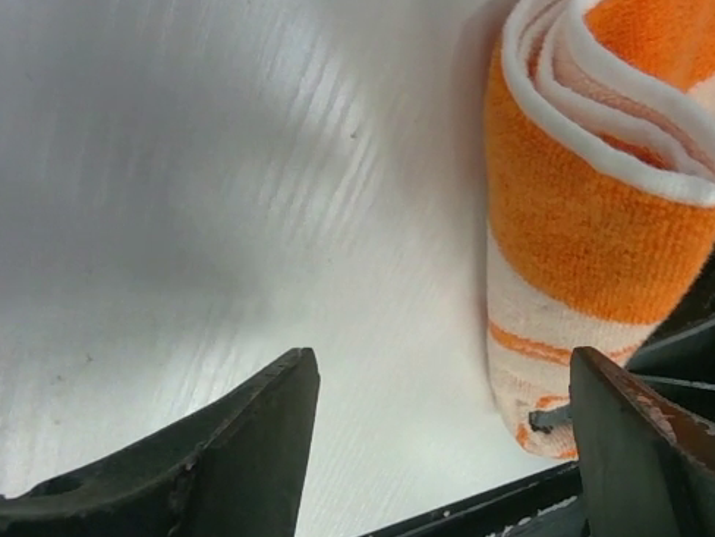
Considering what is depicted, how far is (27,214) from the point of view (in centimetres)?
11.3

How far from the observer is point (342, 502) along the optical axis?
230 mm

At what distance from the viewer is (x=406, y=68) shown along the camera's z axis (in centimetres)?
13.8

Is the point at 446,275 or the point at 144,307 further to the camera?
the point at 446,275

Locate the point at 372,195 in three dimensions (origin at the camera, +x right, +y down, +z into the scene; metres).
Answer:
(0.004, -0.017, 0.154)

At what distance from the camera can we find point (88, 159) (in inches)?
4.46

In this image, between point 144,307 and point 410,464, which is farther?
point 410,464

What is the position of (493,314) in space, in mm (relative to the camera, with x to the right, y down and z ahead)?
(42, 14, 190)

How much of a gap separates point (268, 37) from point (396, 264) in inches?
2.89

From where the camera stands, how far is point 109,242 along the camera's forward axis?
0.124 metres

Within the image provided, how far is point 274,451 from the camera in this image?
11.2cm

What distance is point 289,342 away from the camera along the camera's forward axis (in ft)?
0.546

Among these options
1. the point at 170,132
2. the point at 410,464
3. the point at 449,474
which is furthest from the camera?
the point at 449,474

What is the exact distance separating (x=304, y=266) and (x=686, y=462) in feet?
0.326

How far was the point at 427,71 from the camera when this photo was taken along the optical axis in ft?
0.466

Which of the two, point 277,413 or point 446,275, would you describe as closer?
point 277,413

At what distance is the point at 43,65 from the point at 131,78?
0.012 m

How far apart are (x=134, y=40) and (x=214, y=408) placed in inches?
2.37

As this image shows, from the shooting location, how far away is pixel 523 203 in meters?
0.143

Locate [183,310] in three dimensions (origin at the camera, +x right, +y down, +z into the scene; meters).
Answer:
(-0.036, 0.009, 0.142)

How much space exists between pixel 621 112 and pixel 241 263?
0.088m

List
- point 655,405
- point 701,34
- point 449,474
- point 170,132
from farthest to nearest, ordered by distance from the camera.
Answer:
point 449,474, point 701,34, point 170,132, point 655,405

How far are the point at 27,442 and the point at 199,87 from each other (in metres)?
0.082
